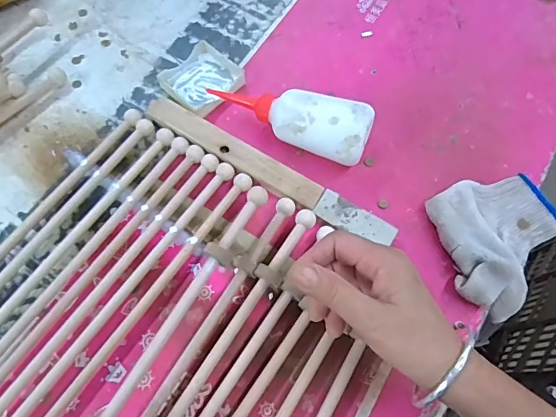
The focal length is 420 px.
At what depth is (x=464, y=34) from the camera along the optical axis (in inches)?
20.33

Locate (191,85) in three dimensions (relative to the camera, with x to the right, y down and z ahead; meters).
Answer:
(-0.101, -0.144, 0.485)

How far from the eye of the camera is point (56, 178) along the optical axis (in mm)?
441

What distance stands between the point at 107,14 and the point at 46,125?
6.71 inches

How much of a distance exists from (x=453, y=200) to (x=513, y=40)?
252 mm

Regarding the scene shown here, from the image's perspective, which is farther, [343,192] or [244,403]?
[343,192]

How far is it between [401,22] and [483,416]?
0.449m

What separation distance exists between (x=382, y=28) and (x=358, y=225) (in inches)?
10.68

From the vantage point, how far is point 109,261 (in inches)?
15.89

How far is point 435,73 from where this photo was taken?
19.47 inches

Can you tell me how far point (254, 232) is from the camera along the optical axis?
1.371 feet

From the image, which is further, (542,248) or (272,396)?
(542,248)

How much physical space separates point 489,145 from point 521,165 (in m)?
0.038

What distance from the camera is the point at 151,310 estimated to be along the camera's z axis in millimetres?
390

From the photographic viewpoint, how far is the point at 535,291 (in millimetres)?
887

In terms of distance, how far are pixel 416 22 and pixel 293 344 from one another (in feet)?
1.369

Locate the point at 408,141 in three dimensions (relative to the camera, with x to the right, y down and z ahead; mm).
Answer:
(143, -73, 455)

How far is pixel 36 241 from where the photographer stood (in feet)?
1.359

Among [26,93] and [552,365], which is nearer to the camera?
[26,93]

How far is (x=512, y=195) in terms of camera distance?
420 millimetres

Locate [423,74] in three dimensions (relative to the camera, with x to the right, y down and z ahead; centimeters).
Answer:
(17.3, -15.9, 49.3)

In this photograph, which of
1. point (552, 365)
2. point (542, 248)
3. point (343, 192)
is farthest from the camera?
point (542, 248)

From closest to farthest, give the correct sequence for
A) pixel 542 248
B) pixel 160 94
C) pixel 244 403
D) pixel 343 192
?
pixel 244 403 < pixel 343 192 < pixel 160 94 < pixel 542 248
